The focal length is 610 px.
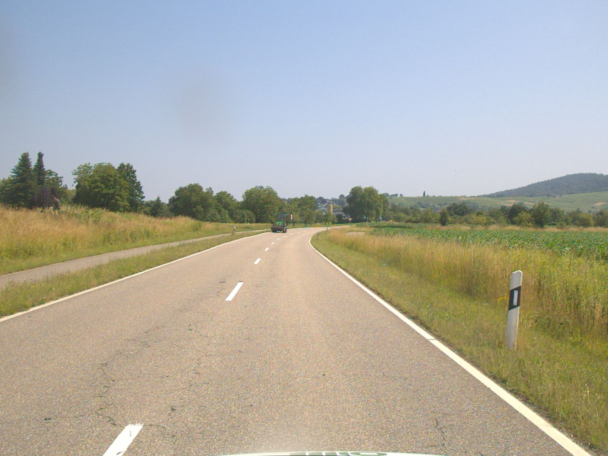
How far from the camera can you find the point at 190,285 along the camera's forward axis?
15221 millimetres

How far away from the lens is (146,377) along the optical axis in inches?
240

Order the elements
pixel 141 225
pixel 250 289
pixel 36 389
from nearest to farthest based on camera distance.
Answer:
pixel 36 389
pixel 250 289
pixel 141 225

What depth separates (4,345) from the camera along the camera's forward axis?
7.54 meters

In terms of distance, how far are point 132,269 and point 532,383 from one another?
46.4 ft

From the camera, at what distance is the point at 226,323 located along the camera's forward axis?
955cm

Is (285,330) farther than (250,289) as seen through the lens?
No

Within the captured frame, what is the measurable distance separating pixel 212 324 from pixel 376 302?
4.27 meters

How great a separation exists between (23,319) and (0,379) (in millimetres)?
3850

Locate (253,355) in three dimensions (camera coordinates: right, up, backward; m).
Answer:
(-0.59, -1.43, -7.26)

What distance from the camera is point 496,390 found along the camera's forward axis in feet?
18.9

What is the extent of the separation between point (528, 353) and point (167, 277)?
1219 cm

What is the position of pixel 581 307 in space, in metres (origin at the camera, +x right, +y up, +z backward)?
(4.08, -1.11, -9.03)

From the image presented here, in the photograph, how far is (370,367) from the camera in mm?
6687

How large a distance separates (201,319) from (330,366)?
3773mm

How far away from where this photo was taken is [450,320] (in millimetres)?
9078

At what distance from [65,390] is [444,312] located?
20.7 feet

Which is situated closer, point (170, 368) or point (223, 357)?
point (170, 368)

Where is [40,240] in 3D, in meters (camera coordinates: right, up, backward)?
(-11.36, -0.50, -26.46)

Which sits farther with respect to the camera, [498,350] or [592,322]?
[592,322]

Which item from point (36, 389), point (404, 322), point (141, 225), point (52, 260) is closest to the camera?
point (36, 389)

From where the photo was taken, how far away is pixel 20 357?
690 cm

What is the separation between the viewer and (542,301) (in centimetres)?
1075
